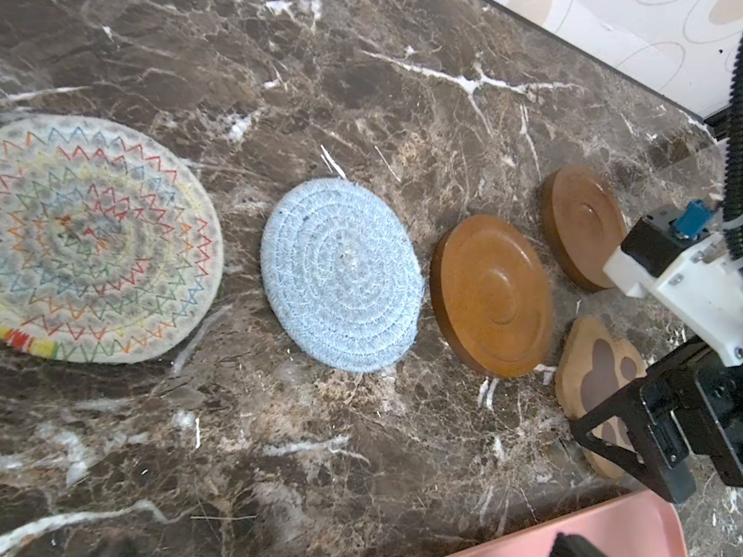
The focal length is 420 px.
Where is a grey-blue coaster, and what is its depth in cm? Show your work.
Pixel: (344, 284)
Edges: (309, 181), (373, 370)
Span in the image = √((373 − 309)² + (370 − 181)²) = 200 px
True span ≈ 10.7 cm
Depth = focal length × true span ÷ span in the image = 420 × 10.7 ÷ 200 = 22.5 cm
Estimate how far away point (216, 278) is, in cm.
20.1
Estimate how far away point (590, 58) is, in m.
0.464
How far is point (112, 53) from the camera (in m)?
0.205
